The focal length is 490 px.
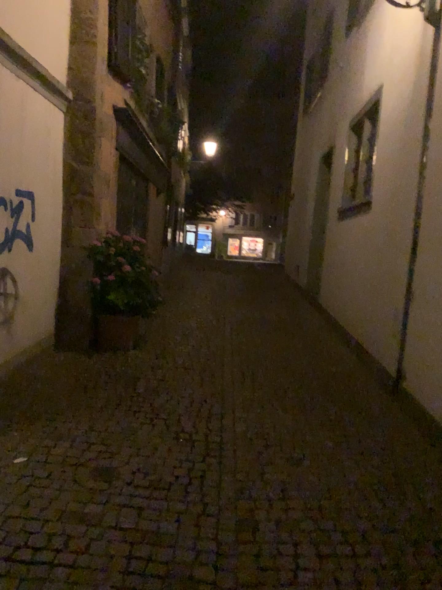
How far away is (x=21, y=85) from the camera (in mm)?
3926

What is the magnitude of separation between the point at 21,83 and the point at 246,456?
132 inches

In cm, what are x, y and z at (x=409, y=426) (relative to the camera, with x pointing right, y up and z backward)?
(151, -110, -389)

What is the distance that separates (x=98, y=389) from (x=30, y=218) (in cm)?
164

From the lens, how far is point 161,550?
2.34 meters

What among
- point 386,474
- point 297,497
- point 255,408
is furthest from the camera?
point 255,408

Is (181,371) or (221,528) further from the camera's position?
(181,371)

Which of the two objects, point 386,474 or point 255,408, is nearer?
point 386,474

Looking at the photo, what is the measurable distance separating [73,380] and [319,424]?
2183 millimetres

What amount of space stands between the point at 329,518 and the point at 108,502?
121 cm

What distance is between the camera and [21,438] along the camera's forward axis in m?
3.28

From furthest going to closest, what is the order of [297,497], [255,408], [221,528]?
[255,408], [297,497], [221,528]

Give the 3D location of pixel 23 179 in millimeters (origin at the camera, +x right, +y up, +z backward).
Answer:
(-1696, 935, -4203)

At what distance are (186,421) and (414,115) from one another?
11.2 ft

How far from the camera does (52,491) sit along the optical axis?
272 centimetres

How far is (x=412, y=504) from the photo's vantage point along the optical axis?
2816mm

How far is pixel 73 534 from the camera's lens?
2.38 m

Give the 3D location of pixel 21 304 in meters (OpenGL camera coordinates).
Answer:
(-1.80, -0.14, -4.40)

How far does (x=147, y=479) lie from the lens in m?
2.94

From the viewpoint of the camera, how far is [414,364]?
4.10 meters

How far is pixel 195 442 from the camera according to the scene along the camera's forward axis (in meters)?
3.51

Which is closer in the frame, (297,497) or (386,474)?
(297,497)

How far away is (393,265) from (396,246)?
18cm
